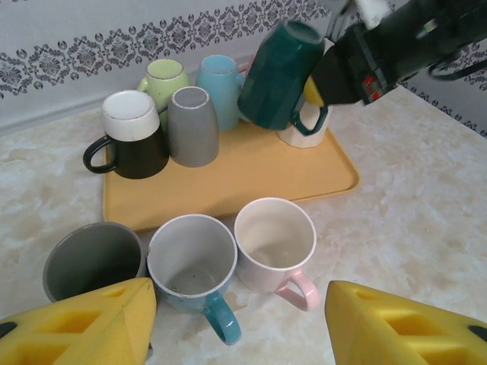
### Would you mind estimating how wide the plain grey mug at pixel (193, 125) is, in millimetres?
I'd say 72 millimetres.

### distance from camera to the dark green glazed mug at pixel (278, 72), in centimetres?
33.1 centimetres, roughly.

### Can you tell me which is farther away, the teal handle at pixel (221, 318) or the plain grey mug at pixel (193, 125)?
The farther one is the plain grey mug.

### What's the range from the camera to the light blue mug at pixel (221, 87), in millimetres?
Around 461 millimetres.

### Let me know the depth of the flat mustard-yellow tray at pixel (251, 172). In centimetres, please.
Approximately 47.0 centimetres.

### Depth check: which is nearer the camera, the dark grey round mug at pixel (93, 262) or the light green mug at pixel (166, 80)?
The dark grey round mug is in front.

